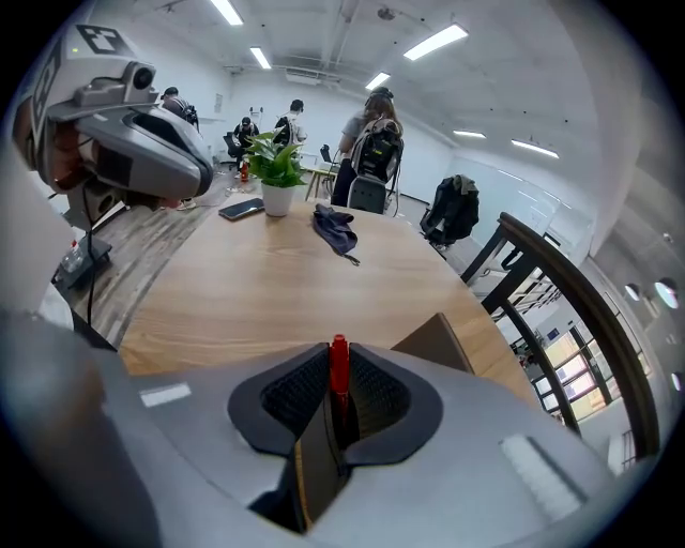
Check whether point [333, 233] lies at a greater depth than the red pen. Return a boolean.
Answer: True
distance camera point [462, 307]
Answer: About 13.8 inches
